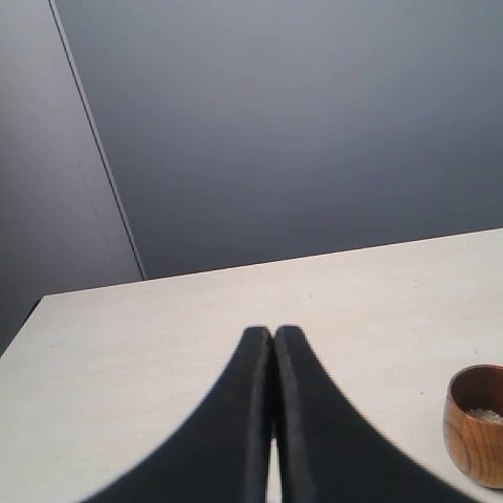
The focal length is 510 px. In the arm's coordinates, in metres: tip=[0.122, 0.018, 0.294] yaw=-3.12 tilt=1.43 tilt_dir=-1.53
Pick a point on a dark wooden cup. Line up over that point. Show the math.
Dark wooden cup: pixel (497, 455)
Going straight down, the gripper lands: below the picture
Error right in the picture ≈ 0.136 m
Error up in the picture ≈ 0.168 m
Picture right, in the arm's axes = (cos(yaw), sin(yaw)) = (cos(-3.12), sin(-3.12)) = (-1.000, -0.022)
Picture up, in the arm's axes = (-sin(yaw), cos(yaw)) = (0.022, -1.000)
Move = error right × picture right + error up × picture up = 0.136 × (-1.000, -0.022) + 0.168 × (0.022, -1.000) = (-0.132, -0.171) m
Goal = tip + move = (0.122, 0.018) + (-0.132, -0.171) = (-0.010, -0.153) m
Length of the move = √((-0.132)² + (-0.171)²) = 0.216 m
Lined up already (within 0.02 m)? 0.216 ≥ 0.02, so no
